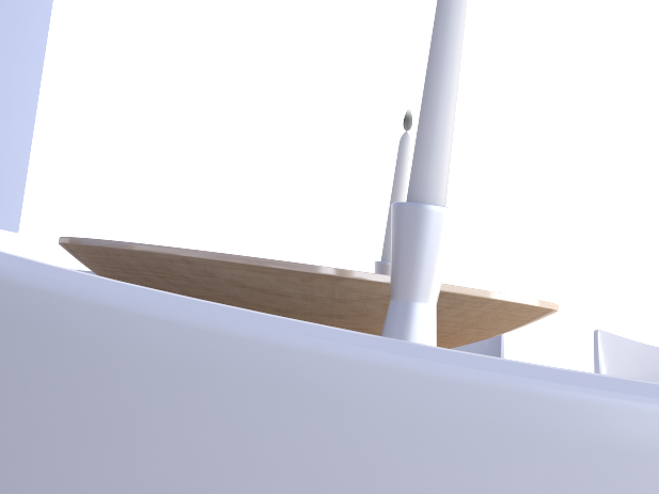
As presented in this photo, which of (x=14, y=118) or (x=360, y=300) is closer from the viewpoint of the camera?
(x=360, y=300)

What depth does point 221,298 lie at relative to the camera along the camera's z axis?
77 centimetres

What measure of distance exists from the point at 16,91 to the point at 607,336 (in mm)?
2445

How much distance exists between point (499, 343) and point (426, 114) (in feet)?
3.69

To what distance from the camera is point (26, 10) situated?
11.0 ft

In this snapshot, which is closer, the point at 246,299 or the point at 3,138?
the point at 246,299

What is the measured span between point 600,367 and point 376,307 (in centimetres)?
101

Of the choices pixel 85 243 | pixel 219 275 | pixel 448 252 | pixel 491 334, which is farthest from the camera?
pixel 491 334

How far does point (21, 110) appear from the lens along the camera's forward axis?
11.3 feet

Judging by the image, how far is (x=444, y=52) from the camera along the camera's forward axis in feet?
1.90

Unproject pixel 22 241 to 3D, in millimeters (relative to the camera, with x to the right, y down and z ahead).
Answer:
(-783, -14, 2372)

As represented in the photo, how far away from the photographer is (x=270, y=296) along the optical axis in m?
0.75

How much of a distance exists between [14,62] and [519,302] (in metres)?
2.91

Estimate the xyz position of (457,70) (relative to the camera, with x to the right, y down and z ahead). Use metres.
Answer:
(0.08, -0.11, 0.58)

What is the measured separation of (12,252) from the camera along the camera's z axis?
2.31m

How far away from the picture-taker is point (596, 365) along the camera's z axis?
5.33ft

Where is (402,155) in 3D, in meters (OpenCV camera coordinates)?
(0.10, -0.13, 1.34)

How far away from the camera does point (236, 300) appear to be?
767 millimetres

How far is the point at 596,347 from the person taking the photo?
165cm

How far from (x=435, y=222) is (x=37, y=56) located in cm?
327

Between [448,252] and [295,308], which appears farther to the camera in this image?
[295,308]

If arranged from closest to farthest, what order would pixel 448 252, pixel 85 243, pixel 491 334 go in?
pixel 448 252 < pixel 85 243 < pixel 491 334

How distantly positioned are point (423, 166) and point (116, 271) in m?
0.35
